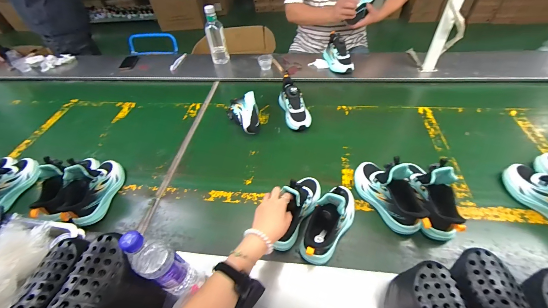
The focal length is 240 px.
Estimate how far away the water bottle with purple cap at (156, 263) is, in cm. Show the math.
Opposite edges: (119, 239), (199, 286)
Real span parallel to the image plane ≈ 17.8 cm
Span in pixels = √((199 - 119)² + (286 - 239)²) = 93 px
Distance = focal length × real span / span in pixels = 240 × 17.8 / 93 = 45.9 cm
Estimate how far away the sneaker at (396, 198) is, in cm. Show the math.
Opposite edges: (359, 164), (420, 229)
Real span parallel to the image plane ≈ 22.1 cm
Span in pixels = √((420 - 359)² + (229 - 164)²) = 89 px
Distance = focal length × real span / span in pixels = 240 × 22.1 / 89 = 59.6 cm
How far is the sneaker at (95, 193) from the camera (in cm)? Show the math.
Opposite edges: (62, 178), (125, 178)
Real span parallel to the image plane ≈ 17.6 cm
Span in pixels = 125 - 62 = 63 px
Distance = focal length × real span / span in pixels = 240 × 17.6 / 63 = 67.0 cm
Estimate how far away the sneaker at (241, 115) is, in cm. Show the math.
Opposite edges: (249, 91), (249, 134)
Real span parallel to the image plane ≈ 15.9 cm
Span in pixels = 134 - 91 = 43 px
Distance = focal length × real span / span in pixels = 240 × 15.9 / 43 = 88.7 cm
